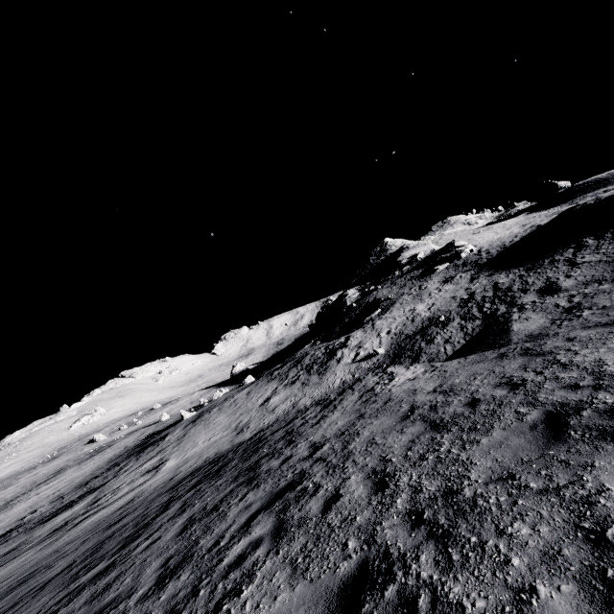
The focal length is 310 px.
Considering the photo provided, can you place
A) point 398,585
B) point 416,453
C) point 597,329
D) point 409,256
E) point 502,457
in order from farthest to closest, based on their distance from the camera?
point 409,256, point 597,329, point 416,453, point 502,457, point 398,585

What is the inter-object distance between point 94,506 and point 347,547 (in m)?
20.4

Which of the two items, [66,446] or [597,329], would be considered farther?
[66,446]

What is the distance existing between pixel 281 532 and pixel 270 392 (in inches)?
780

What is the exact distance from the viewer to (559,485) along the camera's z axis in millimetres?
3770

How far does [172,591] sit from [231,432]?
1562cm

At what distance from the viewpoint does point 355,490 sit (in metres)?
5.96

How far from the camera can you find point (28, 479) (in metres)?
46.2

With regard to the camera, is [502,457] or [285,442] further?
[285,442]

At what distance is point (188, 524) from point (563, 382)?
976 cm

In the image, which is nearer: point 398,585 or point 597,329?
point 398,585

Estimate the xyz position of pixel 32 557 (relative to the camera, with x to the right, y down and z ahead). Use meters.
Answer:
(-11.88, 10.84, 13.27)

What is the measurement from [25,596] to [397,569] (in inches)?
473

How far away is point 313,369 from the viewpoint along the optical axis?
25.5 metres

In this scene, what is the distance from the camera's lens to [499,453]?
4.99 meters

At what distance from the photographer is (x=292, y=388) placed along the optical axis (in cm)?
2377

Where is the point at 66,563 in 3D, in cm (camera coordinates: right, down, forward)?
(-799, 853, 1020)

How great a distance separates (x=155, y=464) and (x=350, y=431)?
17.5 metres

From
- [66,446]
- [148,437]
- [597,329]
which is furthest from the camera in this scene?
[66,446]

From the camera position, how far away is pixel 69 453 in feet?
191

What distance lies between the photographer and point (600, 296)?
38.6ft

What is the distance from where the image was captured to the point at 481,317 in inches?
693

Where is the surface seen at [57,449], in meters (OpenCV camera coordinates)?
(-56.07, 31.96, 68.88)
